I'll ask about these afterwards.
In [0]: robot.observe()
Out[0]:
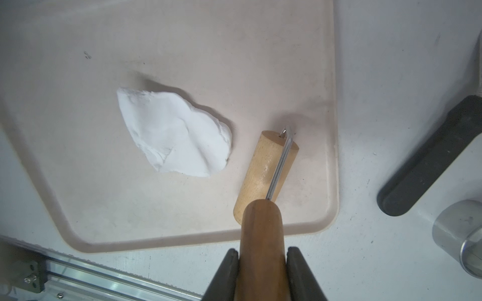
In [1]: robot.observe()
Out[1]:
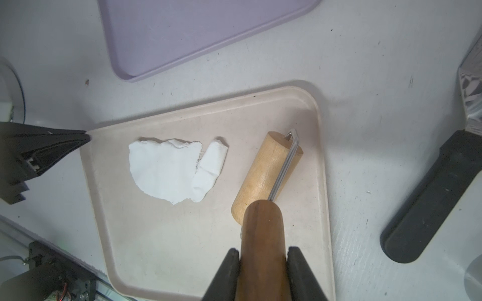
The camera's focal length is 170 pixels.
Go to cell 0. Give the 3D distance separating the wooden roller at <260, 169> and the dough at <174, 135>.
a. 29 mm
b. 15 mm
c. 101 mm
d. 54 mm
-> c. 101 mm
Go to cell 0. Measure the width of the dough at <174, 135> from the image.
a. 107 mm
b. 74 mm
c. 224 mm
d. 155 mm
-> a. 107 mm
